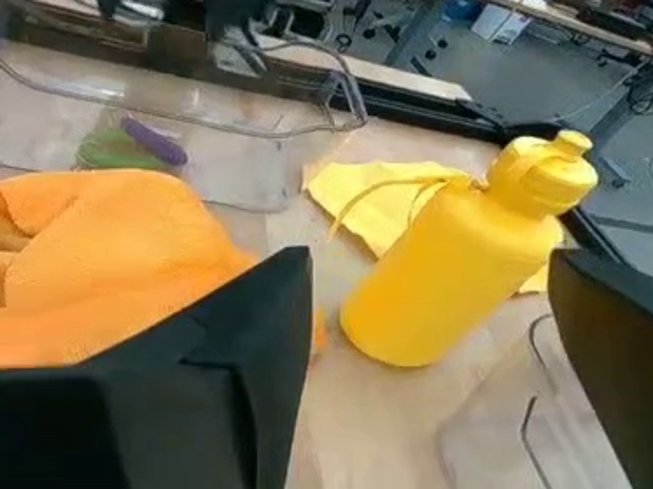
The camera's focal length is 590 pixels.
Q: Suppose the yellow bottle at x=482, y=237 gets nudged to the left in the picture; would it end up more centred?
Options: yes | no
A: yes
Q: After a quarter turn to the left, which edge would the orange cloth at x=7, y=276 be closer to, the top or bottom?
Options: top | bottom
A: bottom
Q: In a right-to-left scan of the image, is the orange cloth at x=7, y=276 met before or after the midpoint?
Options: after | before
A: after
